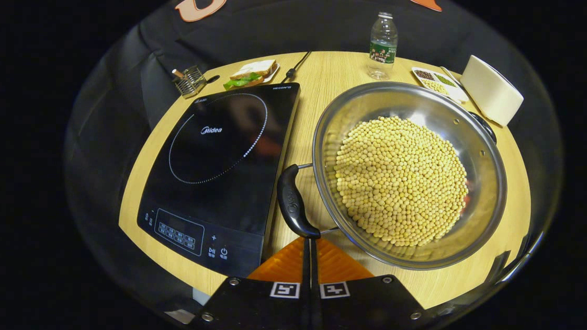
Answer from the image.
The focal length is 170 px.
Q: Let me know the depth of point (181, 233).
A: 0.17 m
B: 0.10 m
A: A
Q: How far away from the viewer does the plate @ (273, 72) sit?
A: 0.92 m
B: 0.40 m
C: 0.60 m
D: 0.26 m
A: B
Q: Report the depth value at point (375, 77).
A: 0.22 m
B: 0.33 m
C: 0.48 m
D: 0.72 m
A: B
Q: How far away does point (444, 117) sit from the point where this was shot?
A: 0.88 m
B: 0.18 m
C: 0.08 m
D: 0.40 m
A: B
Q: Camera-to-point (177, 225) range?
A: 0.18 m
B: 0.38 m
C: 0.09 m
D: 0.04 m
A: A
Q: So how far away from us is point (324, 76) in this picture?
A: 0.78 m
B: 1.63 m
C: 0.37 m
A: C
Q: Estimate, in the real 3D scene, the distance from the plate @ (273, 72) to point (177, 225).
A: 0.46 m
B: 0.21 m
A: A
